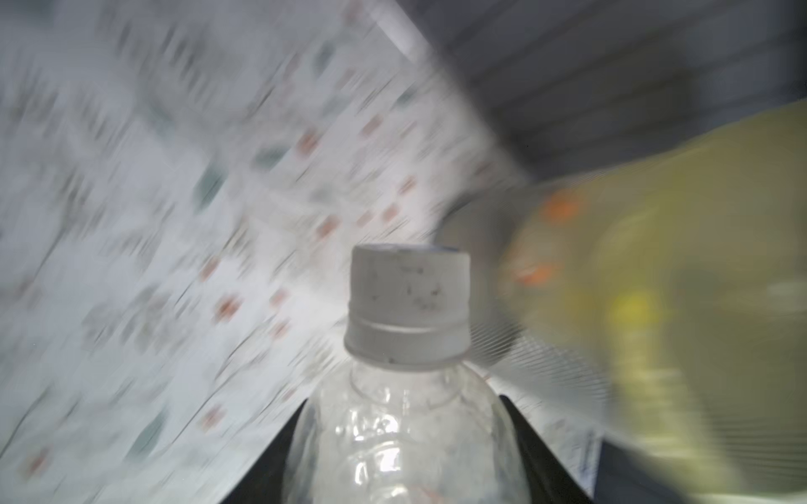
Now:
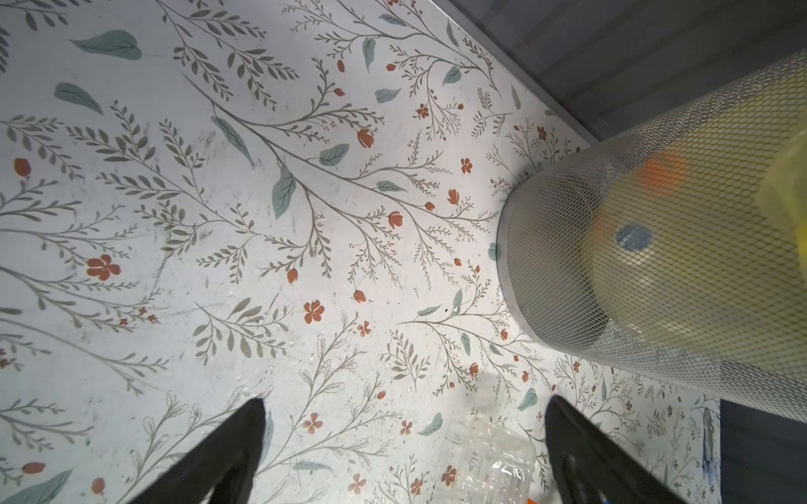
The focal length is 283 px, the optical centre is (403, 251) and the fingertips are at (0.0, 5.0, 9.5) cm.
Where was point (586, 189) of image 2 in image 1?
[508, 224]
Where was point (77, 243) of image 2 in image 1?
out of view
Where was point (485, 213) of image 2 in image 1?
[420, 231]
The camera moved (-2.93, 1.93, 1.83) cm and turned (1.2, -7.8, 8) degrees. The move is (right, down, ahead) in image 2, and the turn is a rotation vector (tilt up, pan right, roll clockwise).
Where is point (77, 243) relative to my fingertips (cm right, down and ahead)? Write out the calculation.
In image 1: out of view, so can't triangulate
Depth by eye: about 16.6 cm
Right of the camera = (x - centre x) * depth / focal length = (77 - 403) * 16.6 / 283 = -19.1 cm
Down from the camera = (y - centre y) * depth / focal length = (243 - 251) * 16.6 / 283 = -0.5 cm
From the fingertips = (right, down, depth) - fingertips = (-19.1, -0.5, 16.6) - (0.0, 5.0, 9.5) = (-19.1, -5.5, 7.1) cm
Is that point where the fingertips would close? no
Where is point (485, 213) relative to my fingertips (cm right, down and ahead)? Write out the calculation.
In image 1: (420, 231)
Lens distortion: small
With the camera's turn undone = (420, 231) rotated by (-1.2, 7.8, -8) degrees = (456, 232)
Parallax in x = 456 - 485 = -29 px
Pixels from centre = 456 - 403 = 53 px
Depth = (focal length * move right - pixels from centre * move ahead) / parallax = (283 * (-2.93) - 53 * 1.83) / (-29) = (-829.19 - 96.99) / (-29) = -926.18 / (-29) = 31.9 cm
Right of the camera: about 9.2 cm
Down from the camera: about -4.0 cm
From the fingertips = (right, down, depth) - fingertips = (9.2, -4.0, 31.9) - (0.0, 5.0, 9.5) = (9.2, -9.0, 22.4) cm
Is that point where the fingertips would close? no
